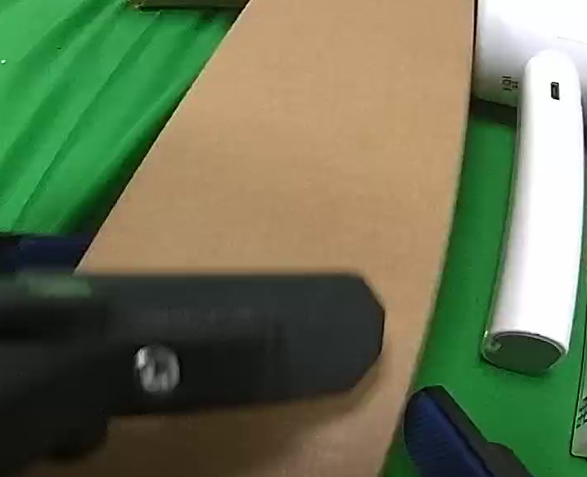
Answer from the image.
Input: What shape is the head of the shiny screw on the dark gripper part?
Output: Round
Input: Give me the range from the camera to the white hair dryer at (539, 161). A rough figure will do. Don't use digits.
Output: Six inches
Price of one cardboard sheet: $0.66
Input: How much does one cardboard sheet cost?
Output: One cardboard sheet costs $0.66.
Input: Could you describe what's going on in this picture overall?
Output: A dark gripper part reaches in from the left over a large brown piece that looks like cardboard. Underneath is a green, partly wrinkled covering, and a white object with a handle, resembling a hair dryer, sits at the right edge.
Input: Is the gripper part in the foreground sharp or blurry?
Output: Somewhat blurry
